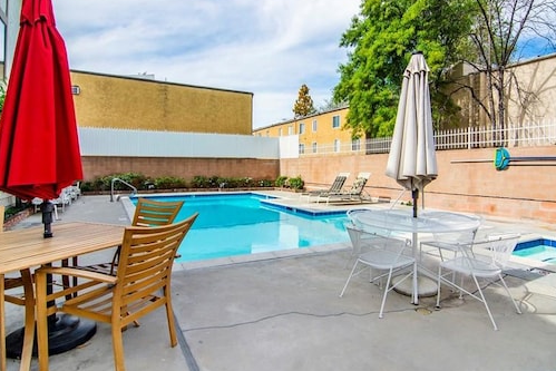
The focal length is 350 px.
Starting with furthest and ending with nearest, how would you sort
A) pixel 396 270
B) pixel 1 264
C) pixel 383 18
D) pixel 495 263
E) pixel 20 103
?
pixel 383 18, pixel 396 270, pixel 495 263, pixel 20 103, pixel 1 264

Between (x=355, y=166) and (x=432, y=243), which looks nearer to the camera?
(x=432, y=243)

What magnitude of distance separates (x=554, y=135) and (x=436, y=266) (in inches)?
216

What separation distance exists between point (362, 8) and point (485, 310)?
53.3 ft

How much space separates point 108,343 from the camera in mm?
2523

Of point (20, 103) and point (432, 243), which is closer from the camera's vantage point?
point (20, 103)

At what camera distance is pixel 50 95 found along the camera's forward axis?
2.40m

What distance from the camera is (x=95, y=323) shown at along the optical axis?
2.79m

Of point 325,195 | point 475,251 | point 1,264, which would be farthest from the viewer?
point 325,195

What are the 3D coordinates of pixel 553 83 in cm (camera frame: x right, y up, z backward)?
(1064, 395, -1235)

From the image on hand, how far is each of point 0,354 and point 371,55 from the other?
16115 millimetres

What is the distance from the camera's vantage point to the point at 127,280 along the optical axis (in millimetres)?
2067

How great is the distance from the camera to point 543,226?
692 cm

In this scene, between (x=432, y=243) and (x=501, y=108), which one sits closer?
(x=432, y=243)

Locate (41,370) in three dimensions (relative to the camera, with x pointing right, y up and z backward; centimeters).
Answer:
(-133, -105, -215)

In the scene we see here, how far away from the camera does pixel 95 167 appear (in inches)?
638

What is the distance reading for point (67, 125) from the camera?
254 cm

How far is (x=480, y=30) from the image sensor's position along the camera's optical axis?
13953 mm

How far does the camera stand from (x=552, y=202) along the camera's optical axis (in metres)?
7.14

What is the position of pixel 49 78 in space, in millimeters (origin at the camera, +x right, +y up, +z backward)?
(-1504, 713, -2406)

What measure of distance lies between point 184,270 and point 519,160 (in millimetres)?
7149

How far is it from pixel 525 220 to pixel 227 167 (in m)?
13.7

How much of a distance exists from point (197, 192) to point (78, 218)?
8.37m
